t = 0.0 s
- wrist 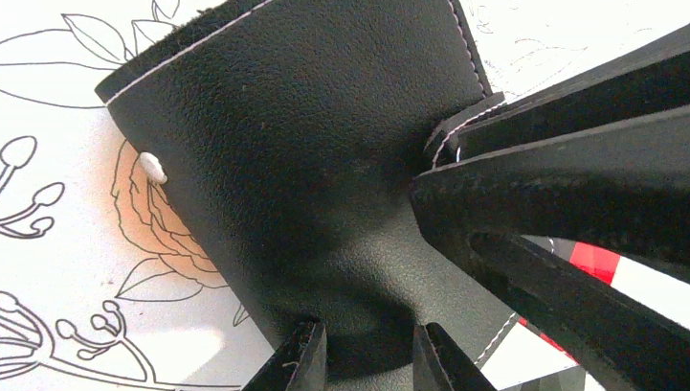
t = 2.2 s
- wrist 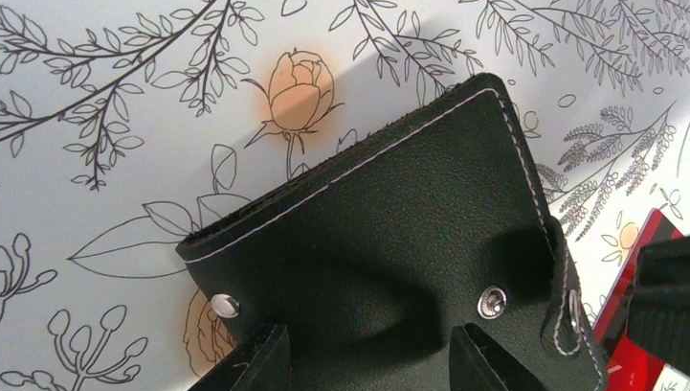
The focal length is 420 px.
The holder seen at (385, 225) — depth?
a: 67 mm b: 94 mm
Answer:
b
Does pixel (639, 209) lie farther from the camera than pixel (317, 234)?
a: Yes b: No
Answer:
a
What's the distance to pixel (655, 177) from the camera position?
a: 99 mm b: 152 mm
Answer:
b
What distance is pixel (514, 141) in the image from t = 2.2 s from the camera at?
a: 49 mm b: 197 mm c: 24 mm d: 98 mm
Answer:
d
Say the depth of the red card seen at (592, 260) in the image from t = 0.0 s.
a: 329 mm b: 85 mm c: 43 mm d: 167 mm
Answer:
d
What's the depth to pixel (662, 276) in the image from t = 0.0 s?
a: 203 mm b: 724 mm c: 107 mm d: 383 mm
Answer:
a
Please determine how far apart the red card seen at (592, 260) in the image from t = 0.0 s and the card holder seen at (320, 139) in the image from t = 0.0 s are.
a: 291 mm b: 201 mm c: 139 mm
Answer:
c
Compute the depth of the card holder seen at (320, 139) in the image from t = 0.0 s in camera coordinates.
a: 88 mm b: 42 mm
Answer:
a
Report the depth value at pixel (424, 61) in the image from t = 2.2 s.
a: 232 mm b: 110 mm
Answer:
b
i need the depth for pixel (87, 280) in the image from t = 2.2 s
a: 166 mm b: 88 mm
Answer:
b
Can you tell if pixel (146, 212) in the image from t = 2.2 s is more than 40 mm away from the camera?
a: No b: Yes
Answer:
b
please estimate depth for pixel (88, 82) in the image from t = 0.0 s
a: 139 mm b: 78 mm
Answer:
b
